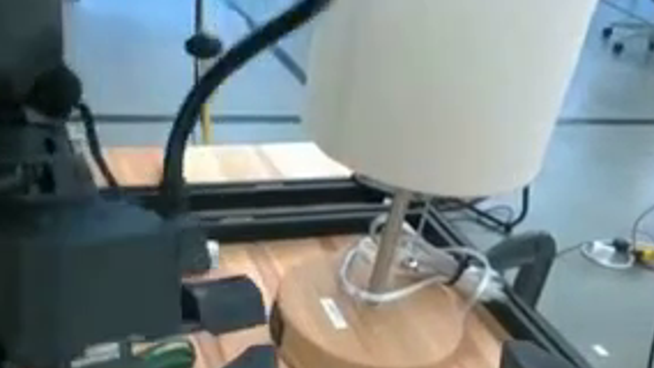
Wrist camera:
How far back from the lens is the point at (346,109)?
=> 0.421 metres
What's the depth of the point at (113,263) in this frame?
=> 0.199 metres
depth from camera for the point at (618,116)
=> 3.916 metres
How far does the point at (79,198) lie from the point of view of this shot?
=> 0.227 metres
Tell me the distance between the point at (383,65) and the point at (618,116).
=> 3.825 metres
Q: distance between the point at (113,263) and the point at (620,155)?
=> 3.561 metres
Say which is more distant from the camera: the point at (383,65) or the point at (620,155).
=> the point at (620,155)
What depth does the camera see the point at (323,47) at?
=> 0.431 metres
